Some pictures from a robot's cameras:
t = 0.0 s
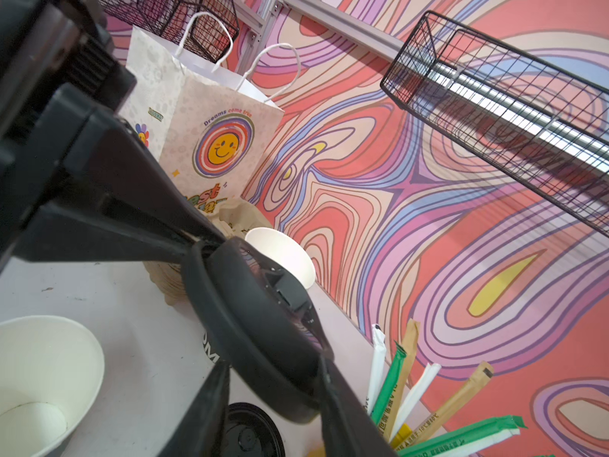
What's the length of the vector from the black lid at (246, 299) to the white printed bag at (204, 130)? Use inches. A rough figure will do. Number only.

13

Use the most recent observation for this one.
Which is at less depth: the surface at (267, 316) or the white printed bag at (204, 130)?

surface at (267, 316)

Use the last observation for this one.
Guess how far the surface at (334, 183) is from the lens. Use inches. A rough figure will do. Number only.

25

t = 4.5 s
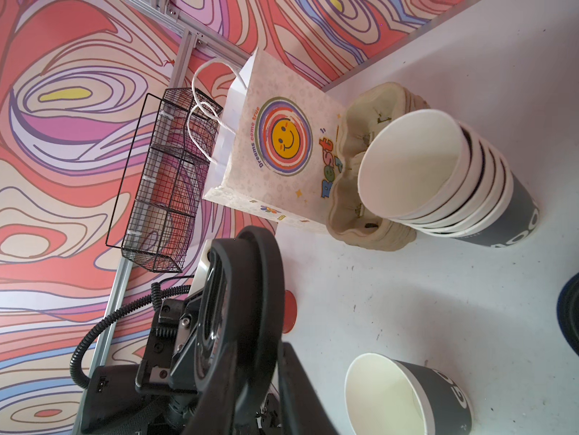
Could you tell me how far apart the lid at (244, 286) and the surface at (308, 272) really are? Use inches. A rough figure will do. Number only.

19

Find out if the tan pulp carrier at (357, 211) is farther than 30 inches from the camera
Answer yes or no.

no

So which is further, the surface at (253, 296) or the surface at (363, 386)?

surface at (363, 386)

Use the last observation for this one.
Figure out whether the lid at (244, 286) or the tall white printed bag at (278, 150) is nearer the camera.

lid

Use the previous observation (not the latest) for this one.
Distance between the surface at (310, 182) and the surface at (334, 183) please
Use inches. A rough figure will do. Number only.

3

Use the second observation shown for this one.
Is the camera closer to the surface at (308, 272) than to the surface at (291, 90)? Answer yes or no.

no

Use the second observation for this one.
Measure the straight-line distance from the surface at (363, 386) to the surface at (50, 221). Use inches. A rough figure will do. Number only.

26

